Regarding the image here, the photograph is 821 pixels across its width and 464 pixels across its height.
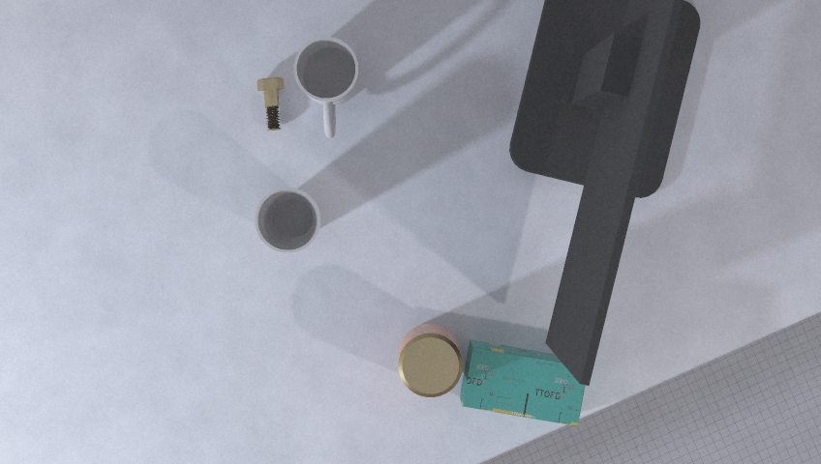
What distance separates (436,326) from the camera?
1.773 m

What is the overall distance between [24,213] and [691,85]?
739mm

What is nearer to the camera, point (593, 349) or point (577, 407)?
point (593, 349)

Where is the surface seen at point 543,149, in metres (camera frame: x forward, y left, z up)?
(1.787, -0.144, 0.090)

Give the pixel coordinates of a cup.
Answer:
(288, 219)

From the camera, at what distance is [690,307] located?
180.2cm

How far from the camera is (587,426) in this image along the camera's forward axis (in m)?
2.490

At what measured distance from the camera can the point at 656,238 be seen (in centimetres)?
180.0

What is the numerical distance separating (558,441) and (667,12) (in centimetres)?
121.0

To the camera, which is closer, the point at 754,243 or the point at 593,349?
the point at 593,349

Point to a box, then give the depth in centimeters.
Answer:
(520, 384), 172.5 centimeters

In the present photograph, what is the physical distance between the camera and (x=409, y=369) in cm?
168.1

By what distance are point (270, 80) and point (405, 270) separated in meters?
0.252

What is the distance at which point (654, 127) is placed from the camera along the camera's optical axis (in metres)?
1.786

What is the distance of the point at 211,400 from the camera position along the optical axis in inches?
71.05

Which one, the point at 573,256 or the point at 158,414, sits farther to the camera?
the point at 158,414

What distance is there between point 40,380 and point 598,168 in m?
0.657

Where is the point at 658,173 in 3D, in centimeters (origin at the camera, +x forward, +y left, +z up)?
(178.8, -26.9, 6.3)

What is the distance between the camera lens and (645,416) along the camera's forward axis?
8.166ft
